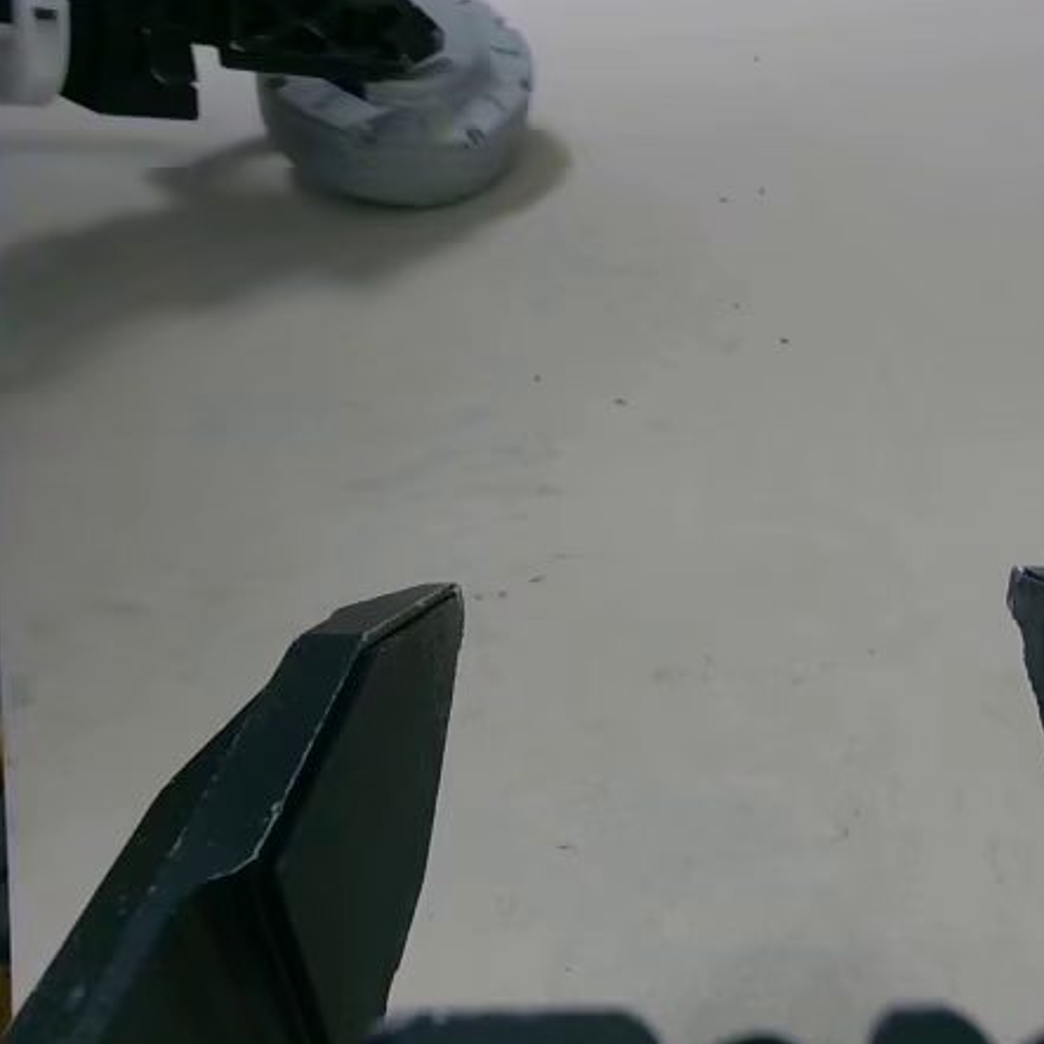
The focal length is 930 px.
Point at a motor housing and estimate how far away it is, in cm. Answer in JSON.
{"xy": [399, 111], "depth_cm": 28.9}
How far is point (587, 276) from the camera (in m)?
0.29
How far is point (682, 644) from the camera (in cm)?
19.7
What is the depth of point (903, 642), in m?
0.20
